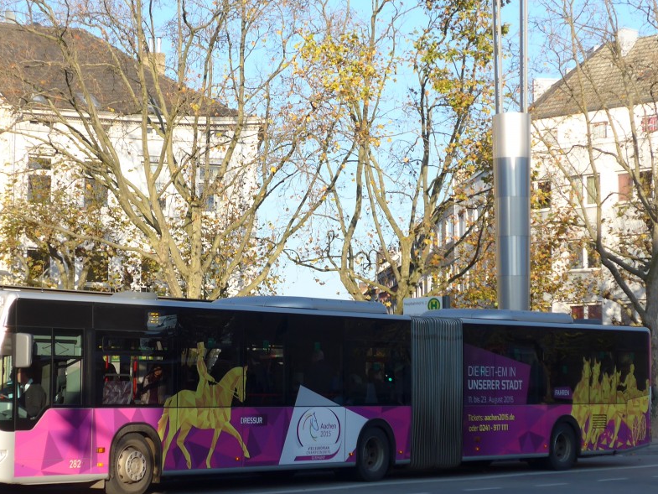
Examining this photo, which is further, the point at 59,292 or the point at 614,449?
the point at 614,449

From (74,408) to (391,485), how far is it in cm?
655

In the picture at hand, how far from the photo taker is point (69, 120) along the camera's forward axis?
4629cm

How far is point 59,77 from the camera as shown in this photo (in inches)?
1401

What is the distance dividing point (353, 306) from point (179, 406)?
4885 millimetres

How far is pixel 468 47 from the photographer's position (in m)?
34.9

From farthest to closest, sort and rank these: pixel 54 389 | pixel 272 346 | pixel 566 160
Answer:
pixel 566 160
pixel 272 346
pixel 54 389

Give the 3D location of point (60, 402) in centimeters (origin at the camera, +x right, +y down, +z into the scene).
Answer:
(-375, 217, 1787)

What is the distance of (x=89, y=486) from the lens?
815 inches

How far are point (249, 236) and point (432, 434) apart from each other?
41.4ft

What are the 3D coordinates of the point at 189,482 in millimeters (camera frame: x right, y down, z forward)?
(-2463, 4148, 22554)

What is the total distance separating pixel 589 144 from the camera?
1560 inches

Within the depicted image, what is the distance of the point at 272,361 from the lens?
21.3 m

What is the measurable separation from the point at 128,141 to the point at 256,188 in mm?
5511

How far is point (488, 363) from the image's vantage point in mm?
25635

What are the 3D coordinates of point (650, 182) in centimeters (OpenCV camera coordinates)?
(1093, -219, 4463)

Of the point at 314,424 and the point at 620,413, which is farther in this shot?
the point at 620,413

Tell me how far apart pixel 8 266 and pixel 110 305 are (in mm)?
23848

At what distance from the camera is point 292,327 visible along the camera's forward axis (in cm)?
2175

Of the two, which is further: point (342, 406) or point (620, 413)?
point (620, 413)

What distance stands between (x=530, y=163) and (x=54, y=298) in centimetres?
1766

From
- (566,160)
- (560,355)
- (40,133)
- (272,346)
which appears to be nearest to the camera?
(272,346)

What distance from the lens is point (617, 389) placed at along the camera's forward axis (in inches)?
1131
